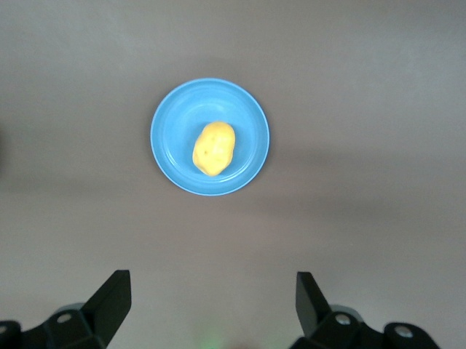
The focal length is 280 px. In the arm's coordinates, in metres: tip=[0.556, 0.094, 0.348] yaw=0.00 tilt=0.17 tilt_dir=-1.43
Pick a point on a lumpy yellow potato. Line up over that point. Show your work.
Lumpy yellow potato: pixel (212, 154)
Where the gripper would land: (221, 159)
Error right in the image ≈ -0.013 m
Error up in the image ≈ 0.009 m
Image right, in the arm's axes = (cos(yaw), sin(yaw)) = (cos(0.00), sin(0.00)) = (1.000, 0.000)
Image up, in the arm's axes = (-sin(yaw), cos(yaw)) = (0.000, 1.000)
Move = error right * image right + error up * image up = -0.013 * (1.000, 0.000) + 0.009 * (0.000, 1.000) = (-0.013, 0.009) m
Target = tip + move = (0.556, 0.094) + (-0.013, 0.009) = (0.543, 0.103) m
Distance to move = sqrt((-0.013)^2 + 0.009^2) = 0.016 m
Already lined up (within 0.02 m)? 0.016 < 0.02, so yes
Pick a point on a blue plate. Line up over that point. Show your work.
Blue plate: pixel (199, 102)
Where the gripper would land: (221, 159)
Error right in the image ≈ -0.035 m
Error up in the image ≈ 0.089 m
Image right, in the arm's axes = (cos(yaw), sin(yaw)) = (cos(0.00), sin(0.00)) = (1.000, 0.000)
Image up, in the arm's axes = (-sin(yaw), cos(yaw)) = (0.000, 1.000)
Move = error right * image right + error up * image up = -0.035 * (1.000, 0.000) + 0.089 * (0.000, 1.000) = (-0.035, 0.089) m
Target = tip + move = (0.556, 0.094) + (-0.035, 0.089) = (0.521, 0.183) m
Distance to move = sqrt((-0.035)^2 + 0.089^2) = 0.096 m
Already lined up (within 0.02 m)? 0.096 >= 0.02, so no
